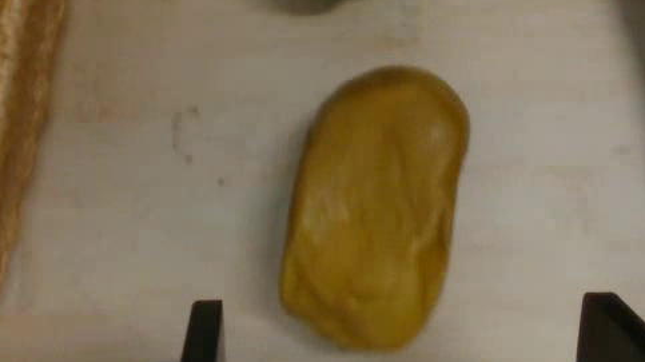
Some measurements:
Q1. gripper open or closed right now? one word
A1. Open

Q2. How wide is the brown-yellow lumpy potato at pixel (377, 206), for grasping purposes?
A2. Roughly 5 centimetres.

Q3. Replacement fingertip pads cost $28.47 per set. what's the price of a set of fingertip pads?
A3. A set costs $28.47.

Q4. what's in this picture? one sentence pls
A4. A lumpy, elongated brownish-yellow object lies on a pale, marked surface, with dark gripper tips at the bottom edge and a golden-brown strip on the left.

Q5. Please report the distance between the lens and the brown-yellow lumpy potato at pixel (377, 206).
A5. I'd estimate 26 centimetres.

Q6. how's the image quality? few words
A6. Soft, slightly blurry

